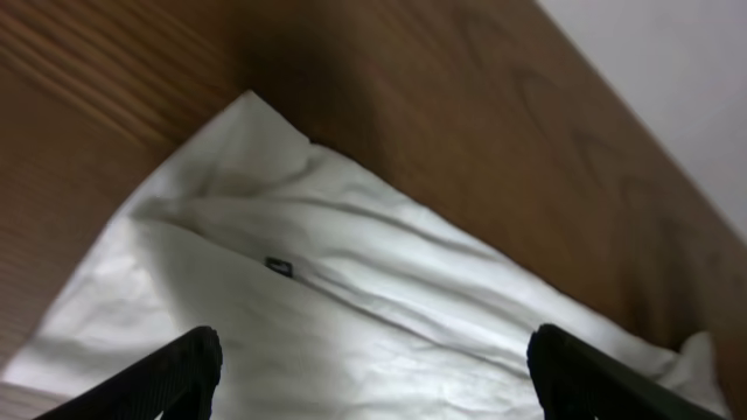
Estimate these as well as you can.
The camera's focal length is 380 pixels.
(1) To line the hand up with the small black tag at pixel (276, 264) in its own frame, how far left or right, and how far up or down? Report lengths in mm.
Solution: left 62, down 62
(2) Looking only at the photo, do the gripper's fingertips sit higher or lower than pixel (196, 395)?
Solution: higher
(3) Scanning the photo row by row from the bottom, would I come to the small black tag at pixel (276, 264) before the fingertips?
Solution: no
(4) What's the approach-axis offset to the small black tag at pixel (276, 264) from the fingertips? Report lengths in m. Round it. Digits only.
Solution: 0.13
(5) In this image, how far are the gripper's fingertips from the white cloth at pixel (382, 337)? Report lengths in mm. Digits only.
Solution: 187
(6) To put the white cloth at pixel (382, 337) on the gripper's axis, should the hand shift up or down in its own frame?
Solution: down
